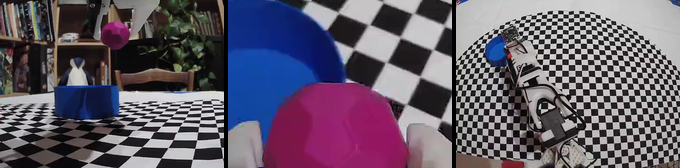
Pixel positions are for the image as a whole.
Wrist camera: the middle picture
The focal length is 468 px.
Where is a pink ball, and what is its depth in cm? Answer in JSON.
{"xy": [336, 151], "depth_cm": 10.9}
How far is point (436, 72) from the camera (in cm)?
25.6
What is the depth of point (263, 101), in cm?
23.7
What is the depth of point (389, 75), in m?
0.254
